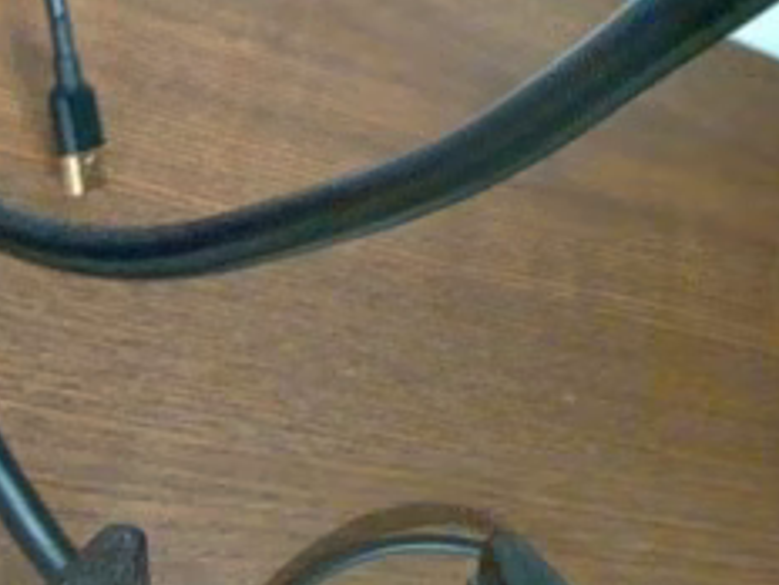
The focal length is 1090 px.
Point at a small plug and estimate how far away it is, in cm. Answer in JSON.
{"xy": [75, 112], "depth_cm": 33.0}
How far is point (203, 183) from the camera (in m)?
0.357
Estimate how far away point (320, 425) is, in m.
0.351
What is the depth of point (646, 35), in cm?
8.7
